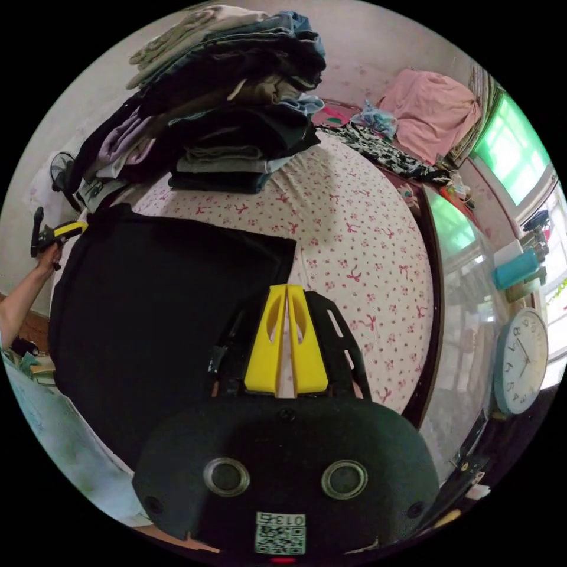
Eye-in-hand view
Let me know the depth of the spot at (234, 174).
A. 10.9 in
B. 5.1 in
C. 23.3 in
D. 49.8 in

A

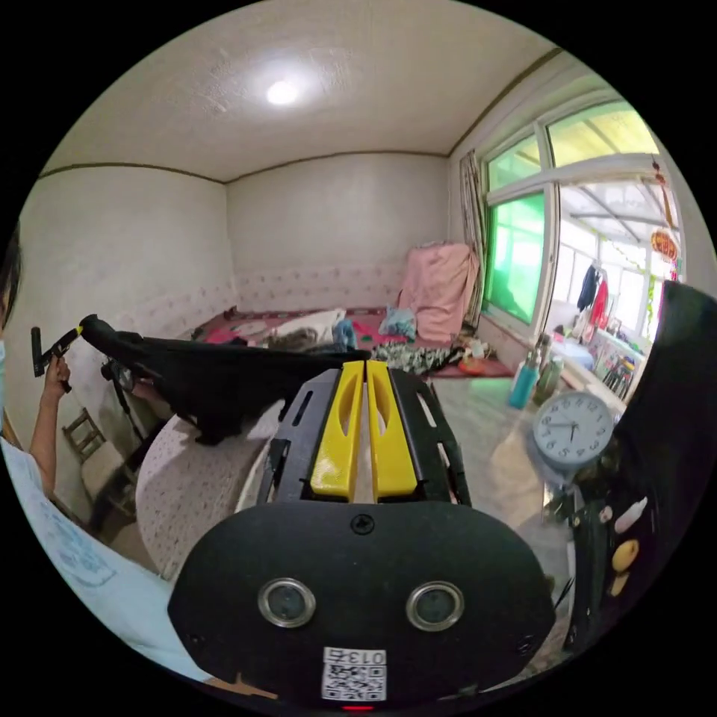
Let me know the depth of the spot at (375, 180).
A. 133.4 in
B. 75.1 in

B

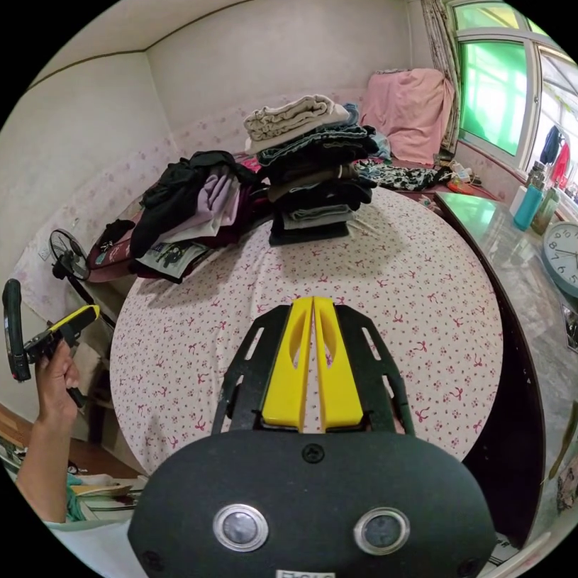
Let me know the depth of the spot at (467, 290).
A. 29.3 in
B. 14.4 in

B

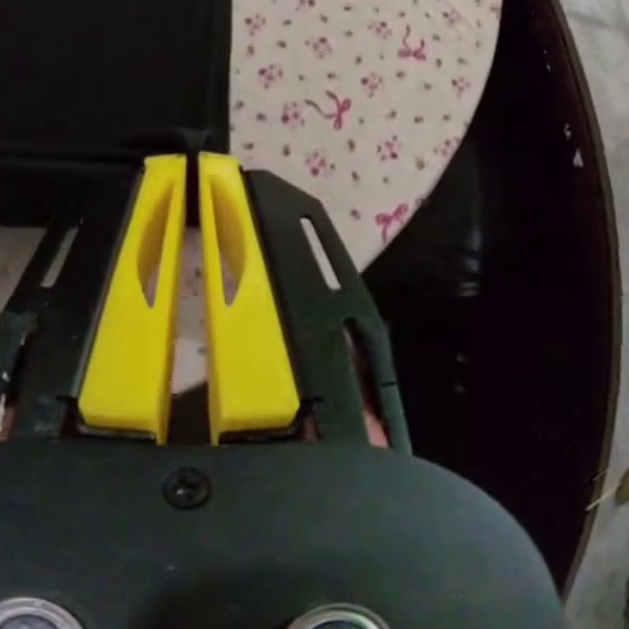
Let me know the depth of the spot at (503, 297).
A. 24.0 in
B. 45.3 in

A

